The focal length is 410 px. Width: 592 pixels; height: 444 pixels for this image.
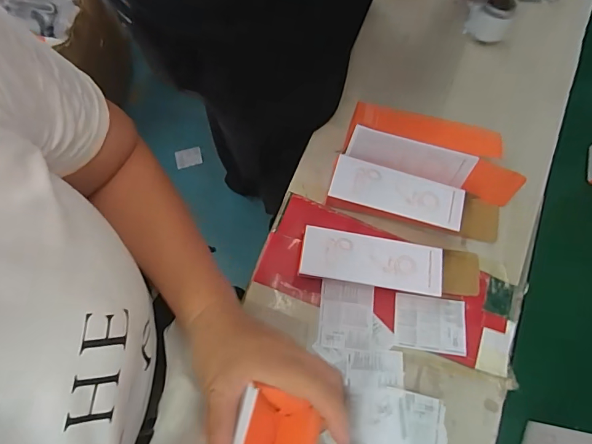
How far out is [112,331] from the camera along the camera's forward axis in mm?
207

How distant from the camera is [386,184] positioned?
55.5cm

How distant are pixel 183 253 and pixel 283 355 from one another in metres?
0.120

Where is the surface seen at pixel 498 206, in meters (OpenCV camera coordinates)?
(0.291, -0.022, 0.612)

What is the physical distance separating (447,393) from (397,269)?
0.164m

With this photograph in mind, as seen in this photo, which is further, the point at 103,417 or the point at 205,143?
the point at 205,143

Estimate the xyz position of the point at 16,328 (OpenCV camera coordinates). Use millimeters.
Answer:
(-122, 47, 171)

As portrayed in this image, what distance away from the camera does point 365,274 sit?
51.4 centimetres

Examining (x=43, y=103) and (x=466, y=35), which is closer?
(x=43, y=103)

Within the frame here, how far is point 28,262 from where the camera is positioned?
0.180m

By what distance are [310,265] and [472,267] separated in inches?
8.87

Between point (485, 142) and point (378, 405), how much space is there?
16.85 inches

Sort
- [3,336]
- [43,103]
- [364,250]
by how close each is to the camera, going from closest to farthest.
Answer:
[3,336] → [43,103] → [364,250]

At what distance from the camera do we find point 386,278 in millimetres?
513

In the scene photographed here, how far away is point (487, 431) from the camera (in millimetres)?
509

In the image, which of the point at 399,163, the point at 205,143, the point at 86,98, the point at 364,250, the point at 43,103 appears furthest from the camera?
the point at 205,143

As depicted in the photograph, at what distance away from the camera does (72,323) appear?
191 millimetres

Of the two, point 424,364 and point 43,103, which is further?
point 424,364

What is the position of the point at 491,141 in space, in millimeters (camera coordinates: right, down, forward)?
(262, -109, 570)

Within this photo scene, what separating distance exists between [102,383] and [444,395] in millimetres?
442

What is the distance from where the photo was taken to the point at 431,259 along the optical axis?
1.720ft

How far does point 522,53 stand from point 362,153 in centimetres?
40.7

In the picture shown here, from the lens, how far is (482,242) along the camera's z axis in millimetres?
595
